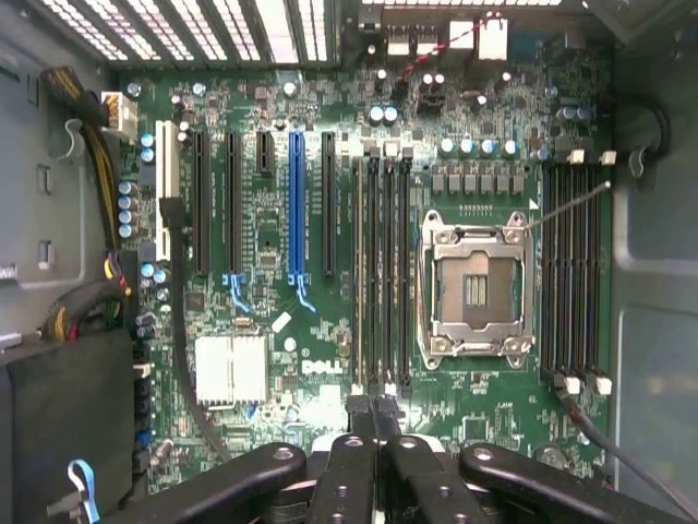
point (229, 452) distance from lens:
28.1 cm
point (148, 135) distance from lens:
27.0 cm
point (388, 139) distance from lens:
28.0 cm
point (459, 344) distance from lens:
28.0 cm
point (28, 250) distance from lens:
20.8 cm
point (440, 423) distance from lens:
28.4 cm
